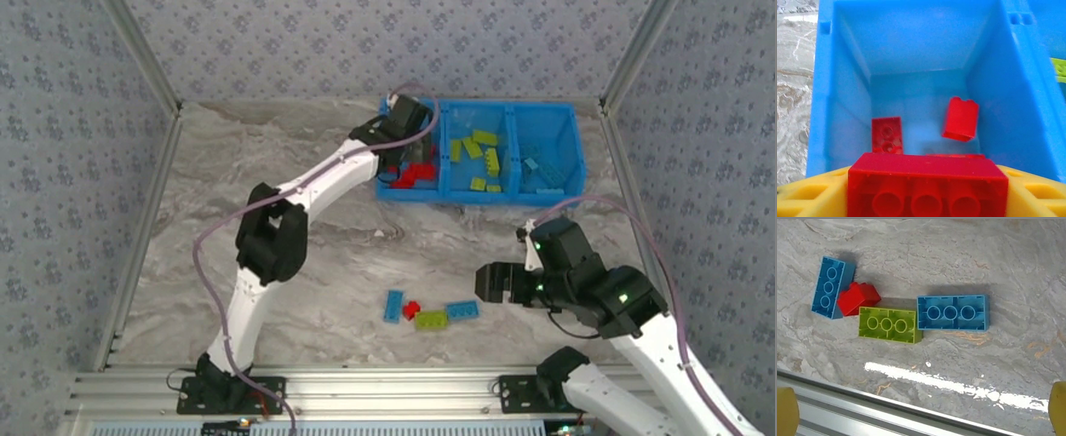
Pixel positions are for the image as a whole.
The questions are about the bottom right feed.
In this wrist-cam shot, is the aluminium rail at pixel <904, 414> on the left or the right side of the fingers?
Should be left.
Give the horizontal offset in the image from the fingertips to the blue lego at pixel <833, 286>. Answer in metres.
I'd say 0.094 m to the left.
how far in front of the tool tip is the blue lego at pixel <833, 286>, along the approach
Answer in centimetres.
21.4 cm ahead.
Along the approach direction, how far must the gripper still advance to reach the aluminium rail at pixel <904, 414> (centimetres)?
About 14.9 cm along the axis.
